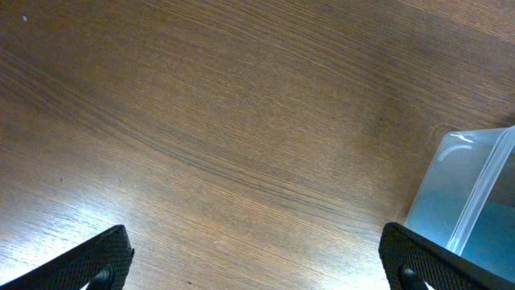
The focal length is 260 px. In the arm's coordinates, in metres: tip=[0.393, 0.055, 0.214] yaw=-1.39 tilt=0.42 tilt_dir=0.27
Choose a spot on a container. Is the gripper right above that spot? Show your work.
Container: at (462, 212)
Going straight down, the gripper lands at: (264, 165)
Gap right in the image ≈ 0.161 m
Gap up in the image ≈ -0.023 m
Image right, in the arm's axes = (cos(yaw), sin(yaw)) = (cos(-1.39), sin(-1.39)) = (0.180, -0.984)
Image up, in the arm's axes = (-sin(yaw), cos(yaw)) = (0.984, 0.180)
Move = gap right * image right + gap up * image up = 0.161 * (0.180, -0.984) + (-0.023) * (0.984, 0.180) = (0.006, -0.163) m
Target = tip + move = (0.393, 0.055) + (0.006, -0.163) = (0.399, -0.108) m
Distance to move = sqrt(0.006^2 + (-0.163)^2) = 0.163 m
Lined up (within 0.02 m)? 0.163 >= 0.02, so no
